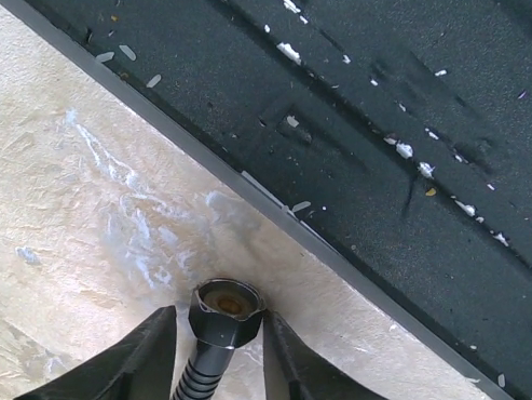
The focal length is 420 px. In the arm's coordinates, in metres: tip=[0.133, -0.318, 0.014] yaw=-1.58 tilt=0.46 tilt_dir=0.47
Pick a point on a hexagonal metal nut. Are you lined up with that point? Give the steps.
Hexagonal metal nut: at (224, 315)
Spot straight below the gripper: (218, 318)
Gap right in the image ≈ 0.006 m
Gap up in the image ≈ 0.012 m
Image right, in the arm's axes = (cos(yaw), sin(yaw)) = (cos(-1.58), sin(-1.58)) = (-0.009, -1.000)
Image up, in the arm's axes = (-sin(yaw), cos(yaw)) = (1.000, -0.009)
Move = gap right × image right + gap up × image up = 0.006 × (-0.009, -1.000) + 0.012 × (1.000, -0.009) = (0.012, -0.006) m
Goal = tip + move = (0.133, -0.318) + (0.012, -0.006) = (0.145, -0.324) m
Length of the move = √(0.012² + (-0.006)²) = 0.013 m
Lined up (within 0.02 m)? 0.013 < 0.02, so yes
